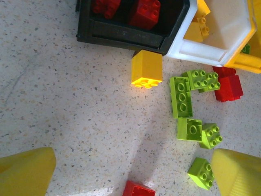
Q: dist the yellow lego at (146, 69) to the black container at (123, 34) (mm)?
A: Around 51 mm, point to point.
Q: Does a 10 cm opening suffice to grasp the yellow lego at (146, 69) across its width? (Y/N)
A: Y
